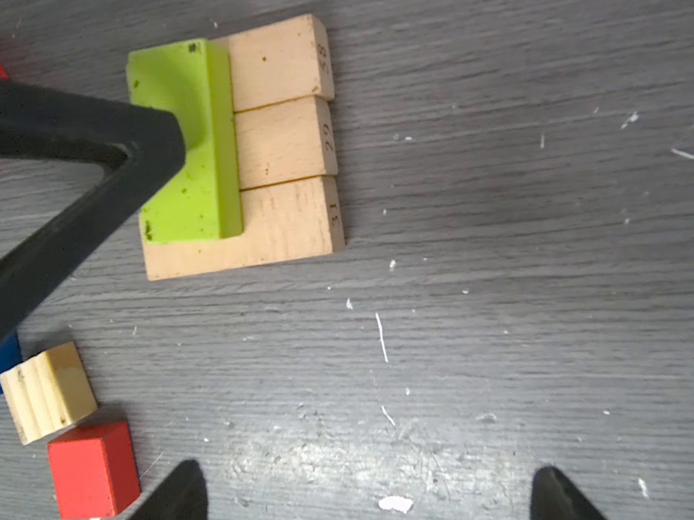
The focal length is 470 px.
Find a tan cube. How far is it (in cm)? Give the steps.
Location: (47, 389)
Endpoints: (9, 407), (87, 378)
Size in pixels = √((87 - 9)² + (407 - 378)²) = 83 px
True size ≈ 3.4 cm
Distance = focal length × true size / size in pixels = 470 × 3.4 / 83 = 19.3 cm
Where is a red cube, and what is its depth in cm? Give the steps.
Location: (94, 468)
Endpoints: (54, 480), (135, 465)
Size in pixels = √((135 - 54)² + (480 - 465)²) = 82 px
True size ≈ 3.3 cm
Distance = focal length × true size / size in pixels = 470 × 3.3 / 82 = 18.9 cm
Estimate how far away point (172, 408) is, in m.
0.20
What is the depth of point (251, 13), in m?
0.17
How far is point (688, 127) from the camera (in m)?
0.14
